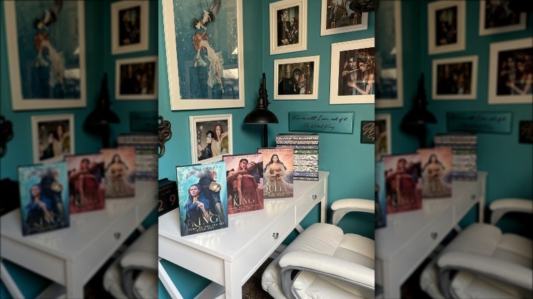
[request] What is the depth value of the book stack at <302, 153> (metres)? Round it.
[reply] About 1.85 metres.
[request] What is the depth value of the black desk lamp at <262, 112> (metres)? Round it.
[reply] About 1.82 metres.
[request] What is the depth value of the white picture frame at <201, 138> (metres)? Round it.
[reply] About 1.78 metres.
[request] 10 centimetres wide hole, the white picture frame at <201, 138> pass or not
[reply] Nope.
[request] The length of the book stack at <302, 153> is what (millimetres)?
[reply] Approximately 229 millimetres.
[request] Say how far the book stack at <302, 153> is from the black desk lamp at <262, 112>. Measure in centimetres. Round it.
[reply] About 26 centimetres apart.
